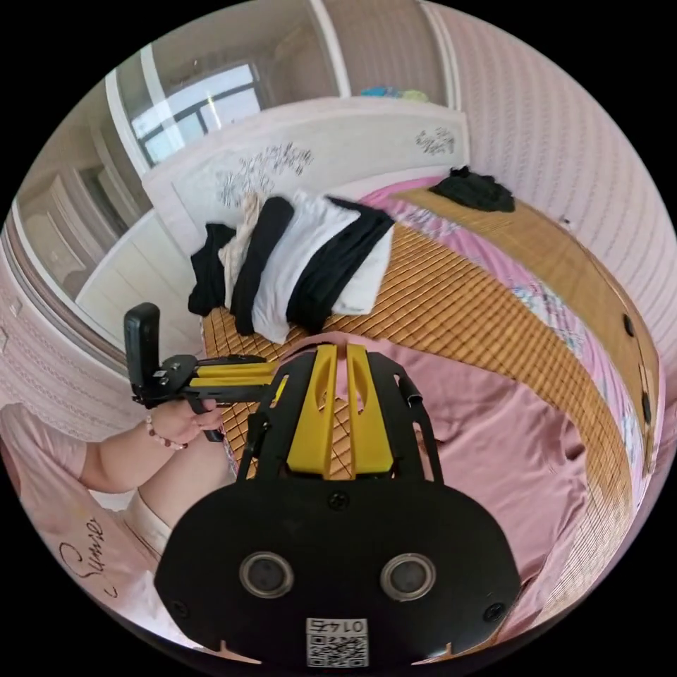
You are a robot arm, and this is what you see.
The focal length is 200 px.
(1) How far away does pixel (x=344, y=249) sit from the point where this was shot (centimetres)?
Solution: roughly 35.4 centimetres
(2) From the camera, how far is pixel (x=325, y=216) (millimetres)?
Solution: roughly 346 millimetres
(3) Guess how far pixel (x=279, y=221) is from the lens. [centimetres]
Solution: roughly 34.5 centimetres
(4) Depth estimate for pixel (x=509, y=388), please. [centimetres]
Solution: roughly 27.7 centimetres
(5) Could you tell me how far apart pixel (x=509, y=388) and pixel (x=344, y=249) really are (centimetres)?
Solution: roughly 41.0 centimetres
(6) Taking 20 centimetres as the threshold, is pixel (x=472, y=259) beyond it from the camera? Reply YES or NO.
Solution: YES
